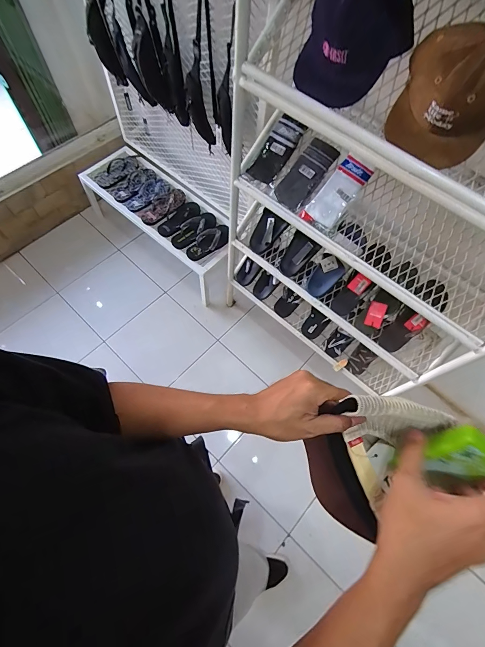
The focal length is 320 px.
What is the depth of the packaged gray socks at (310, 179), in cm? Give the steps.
Opposite edges: (328, 143), (283, 206)
True span ≈ 21.8 cm
Span in the image = √((328 - 283)² + (206 - 143)²) = 77 px
Depth = focal length × true span / span in the image = 320 × 21.8 / 77 = 90.6 cm
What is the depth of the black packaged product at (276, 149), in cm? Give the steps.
Opposite edges: (295, 120), (257, 181)
True span ≈ 21.2 cm
Span in the image = √((295 - 257)² + (181 - 120)²) = 72 px
Depth = focal length × true span / span in the image = 320 × 21.2 / 72 = 94.2 cm
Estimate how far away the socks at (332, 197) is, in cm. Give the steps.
Opposite edges: (362, 162), (312, 224)
True span ≈ 21.8 cm
Span in the image = √((362 - 312)² + (224 - 162)²) = 80 px
Depth = focal length × true span / span in the image = 320 × 21.8 / 80 = 87.2 cm
